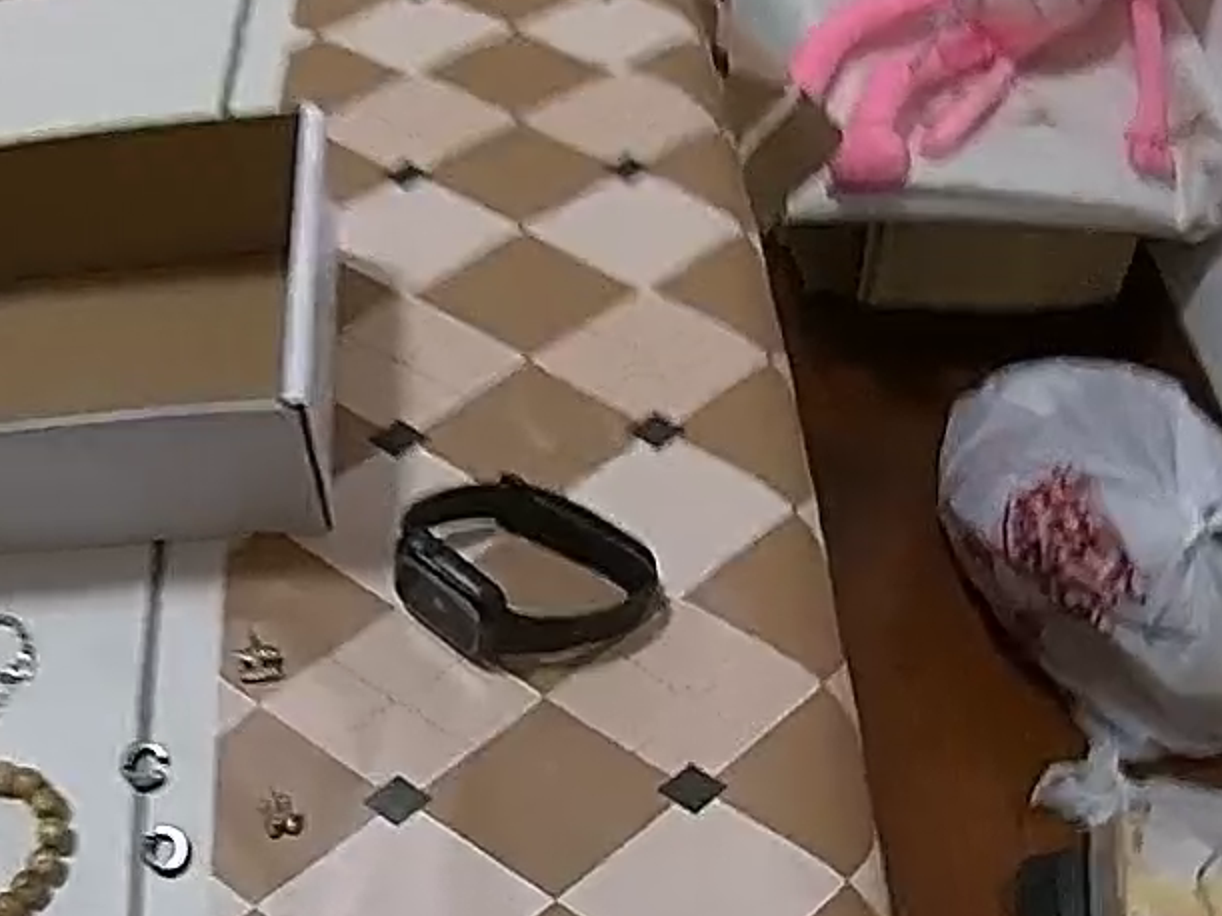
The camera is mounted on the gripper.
Which would leave more of the scene visible when the robot holds it up to its camera, the black smartwatch or the box seen at x=65, y=335?
the black smartwatch

If the ratio of the length of the black smartwatch to the length of the box seen at x=65, y=335 were reported as less than 1, would that be an error?
no

Hooking the box seen at x=65, y=335 and towing it rightward across the picture would take it which way, toward the centre or away from the centre?
toward the centre

If the photo were rotated 360 degrees, which side would the box seen at x=65, y=335 end up on, right or left?
left

